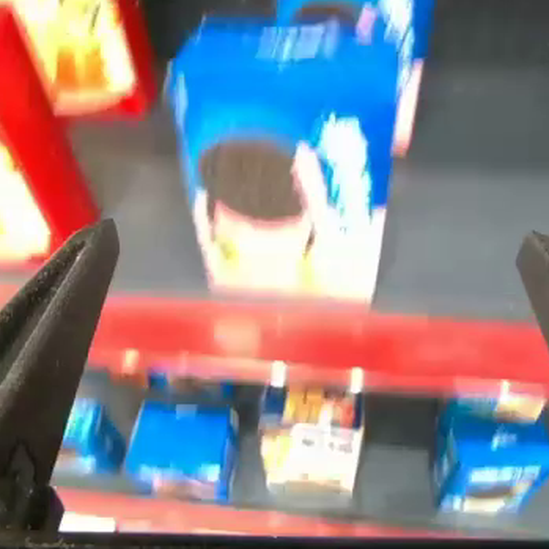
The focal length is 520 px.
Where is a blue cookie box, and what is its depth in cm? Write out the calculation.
Pixel: (184, 439)
Edges: (130, 442), (235, 456)
Apparent span = sqrt((235 - 130)^2 + (456 - 442)^2) = 106 px
True span: about 12.5 cm
Depth = focal length * true span / apparent span = 520 * 12.5 / 106 = 61.3 cm
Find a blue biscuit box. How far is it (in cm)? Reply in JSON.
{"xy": [282, 90], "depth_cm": 21.1}
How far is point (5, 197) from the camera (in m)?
0.285
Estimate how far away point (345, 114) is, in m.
0.214
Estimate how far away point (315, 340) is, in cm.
30.5
